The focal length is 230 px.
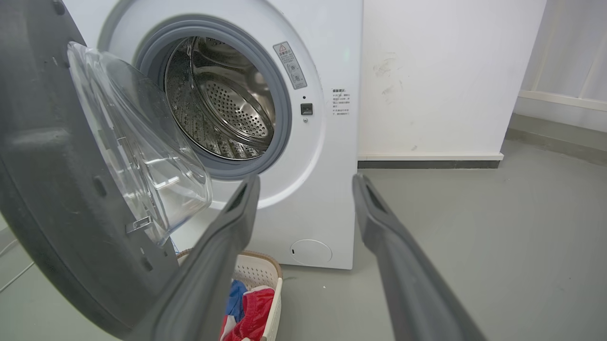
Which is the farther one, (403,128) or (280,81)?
(403,128)

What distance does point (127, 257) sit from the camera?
0.187 meters

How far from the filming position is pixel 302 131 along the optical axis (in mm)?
475

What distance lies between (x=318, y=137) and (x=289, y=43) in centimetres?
17.8

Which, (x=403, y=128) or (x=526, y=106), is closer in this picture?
(x=403, y=128)

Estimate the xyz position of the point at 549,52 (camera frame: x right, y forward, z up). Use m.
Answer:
(1.236, 1.094, 0.575)

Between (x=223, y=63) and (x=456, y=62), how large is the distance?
0.860m

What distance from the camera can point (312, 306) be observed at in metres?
0.604

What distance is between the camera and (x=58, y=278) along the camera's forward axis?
0.468 ft

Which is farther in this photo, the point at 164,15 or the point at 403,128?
the point at 403,128

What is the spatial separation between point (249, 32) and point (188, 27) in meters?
0.110

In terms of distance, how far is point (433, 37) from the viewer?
837 mm

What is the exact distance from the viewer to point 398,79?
3.042 feet

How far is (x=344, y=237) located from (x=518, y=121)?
1.389 m

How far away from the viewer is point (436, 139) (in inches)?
40.19

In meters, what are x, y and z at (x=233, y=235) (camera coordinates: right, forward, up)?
(-0.024, 0.084, -0.024)

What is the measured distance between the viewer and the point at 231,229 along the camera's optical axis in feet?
0.276

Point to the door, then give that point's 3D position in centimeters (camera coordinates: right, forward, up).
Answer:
[57, 166], at (-15.7, 14.5, 0.1)
